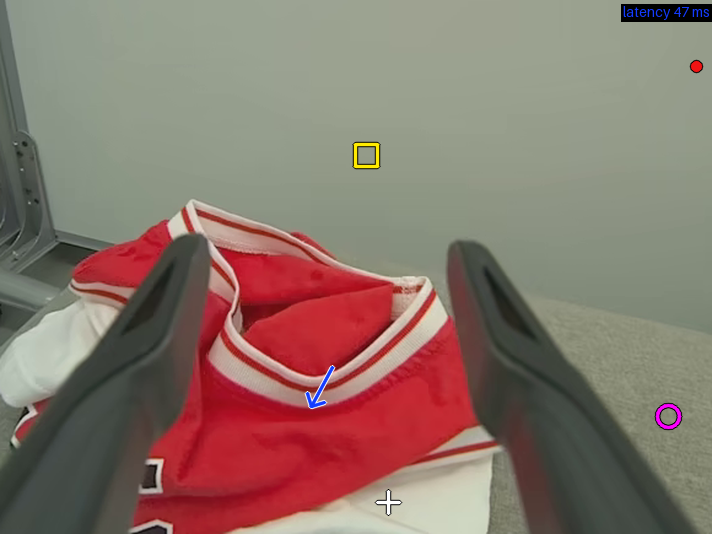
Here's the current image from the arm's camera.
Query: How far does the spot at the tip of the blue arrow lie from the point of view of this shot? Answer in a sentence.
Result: In this image, the depth of the spot at the tip of the blue arrow is roughly 24 cm.
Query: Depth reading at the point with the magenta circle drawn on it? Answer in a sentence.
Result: From where the picture was taken, the point with the magenta circle drawn on it is about 31 cm away.
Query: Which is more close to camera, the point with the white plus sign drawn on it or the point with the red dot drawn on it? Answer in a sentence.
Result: Between the point with the white plus sign drawn on it and the point with the red dot drawn on it, the lens is nearest to the point with the white plus sign drawn on it.
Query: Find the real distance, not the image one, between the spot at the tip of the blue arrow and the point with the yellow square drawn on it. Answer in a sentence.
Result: The 3D distance between the spot at the tip of the blue arrow and the point with the yellow square drawn on it comes to 43 cm.
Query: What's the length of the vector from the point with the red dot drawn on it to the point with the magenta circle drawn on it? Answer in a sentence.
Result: The point with the red dot drawn on it and the point with the magenta circle drawn on it are 35 cm apart.
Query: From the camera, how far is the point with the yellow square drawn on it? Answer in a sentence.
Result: Seen from the camera, the point with the yellow square drawn on it lies at a depth of 63 cm.
